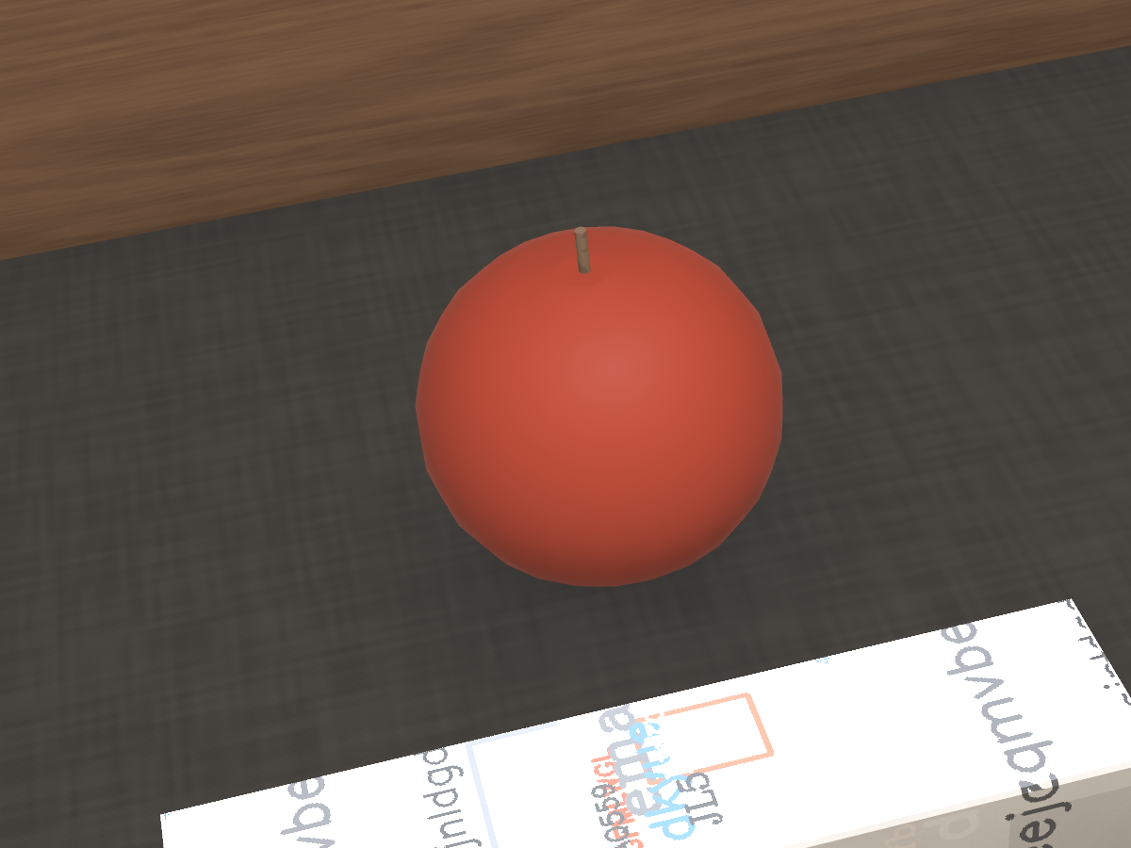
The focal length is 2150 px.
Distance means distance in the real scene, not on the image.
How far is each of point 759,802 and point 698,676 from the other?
0.08 metres

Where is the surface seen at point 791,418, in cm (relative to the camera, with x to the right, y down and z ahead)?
(5.5, -0.1, 52.3)

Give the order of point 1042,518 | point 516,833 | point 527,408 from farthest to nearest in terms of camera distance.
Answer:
point 1042,518
point 527,408
point 516,833

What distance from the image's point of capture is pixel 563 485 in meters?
0.44

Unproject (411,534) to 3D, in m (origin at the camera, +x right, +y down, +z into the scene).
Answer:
(-0.036, 0.026, 0.504)

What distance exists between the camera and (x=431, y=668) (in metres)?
0.47

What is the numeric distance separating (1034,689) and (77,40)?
321mm

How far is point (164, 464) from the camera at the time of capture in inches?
20.97

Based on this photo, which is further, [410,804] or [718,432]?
[718,432]

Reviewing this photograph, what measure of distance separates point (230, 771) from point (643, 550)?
98mm

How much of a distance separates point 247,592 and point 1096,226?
0.804ft

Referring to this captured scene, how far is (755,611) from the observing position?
47.4 cm

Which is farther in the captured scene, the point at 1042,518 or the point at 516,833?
the point at 1042,518

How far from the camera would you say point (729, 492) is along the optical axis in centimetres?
45.1

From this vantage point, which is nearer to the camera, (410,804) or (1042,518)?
(410,804)

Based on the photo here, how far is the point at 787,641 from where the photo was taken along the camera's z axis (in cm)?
46.6

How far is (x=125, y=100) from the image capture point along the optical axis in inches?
23.32

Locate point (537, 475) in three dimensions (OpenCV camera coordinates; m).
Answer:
(-0.006, 0.010, 0.440)

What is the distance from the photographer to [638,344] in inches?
17.27

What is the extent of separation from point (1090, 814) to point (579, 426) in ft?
0.41

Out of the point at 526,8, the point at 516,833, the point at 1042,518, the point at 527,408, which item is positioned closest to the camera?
the point at 516,833

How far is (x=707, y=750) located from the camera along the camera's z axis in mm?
395

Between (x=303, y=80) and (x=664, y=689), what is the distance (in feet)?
0.75
